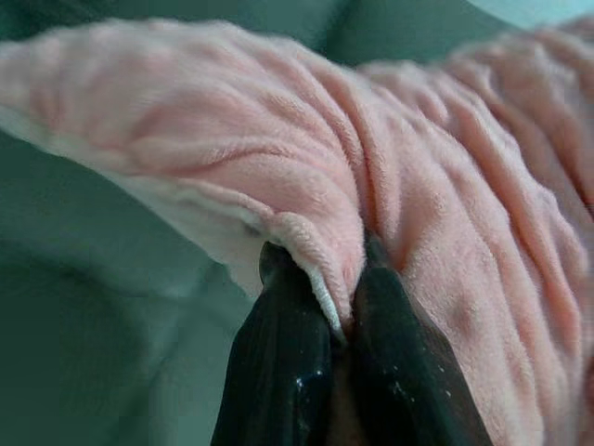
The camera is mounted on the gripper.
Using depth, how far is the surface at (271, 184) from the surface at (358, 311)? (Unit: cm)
3.4
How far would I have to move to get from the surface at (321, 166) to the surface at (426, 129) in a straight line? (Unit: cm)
5.7
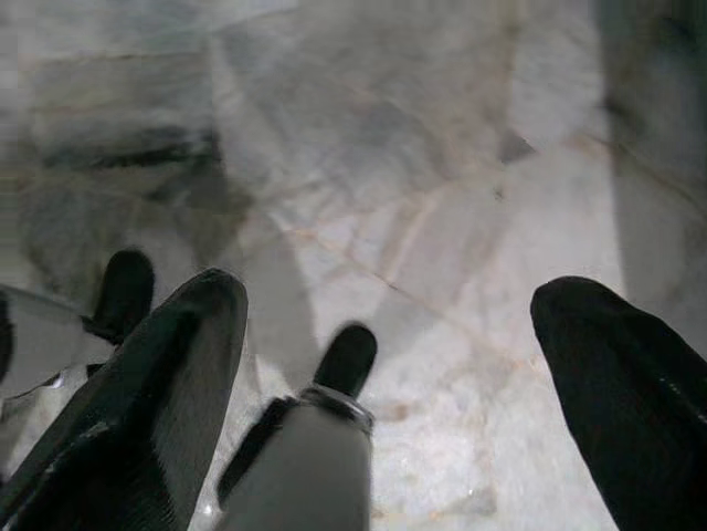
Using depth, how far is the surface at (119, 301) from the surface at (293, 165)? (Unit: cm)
30.5
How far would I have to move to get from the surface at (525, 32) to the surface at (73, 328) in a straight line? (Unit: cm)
69.3
